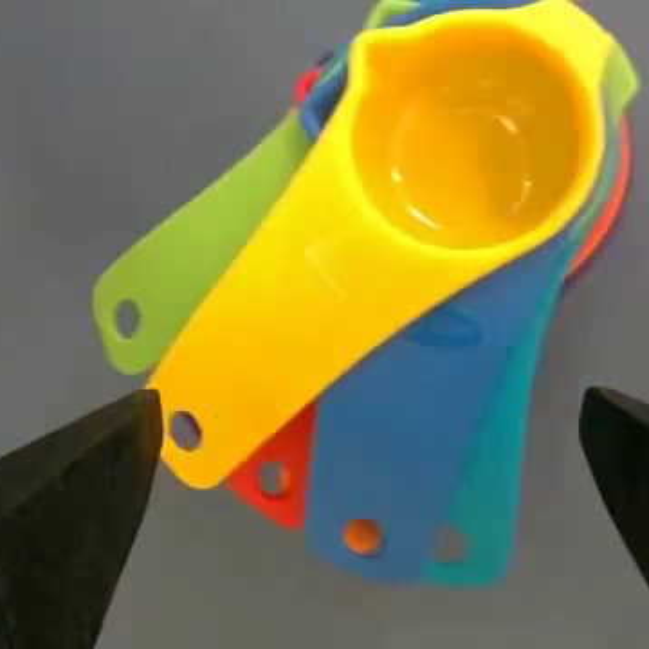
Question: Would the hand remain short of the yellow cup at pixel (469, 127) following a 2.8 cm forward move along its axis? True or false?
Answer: true

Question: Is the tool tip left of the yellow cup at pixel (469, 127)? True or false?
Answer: true

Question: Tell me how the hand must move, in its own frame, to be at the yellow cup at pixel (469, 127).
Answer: 2.2 cm right, 5.2 cm up, 4.3 cm forward

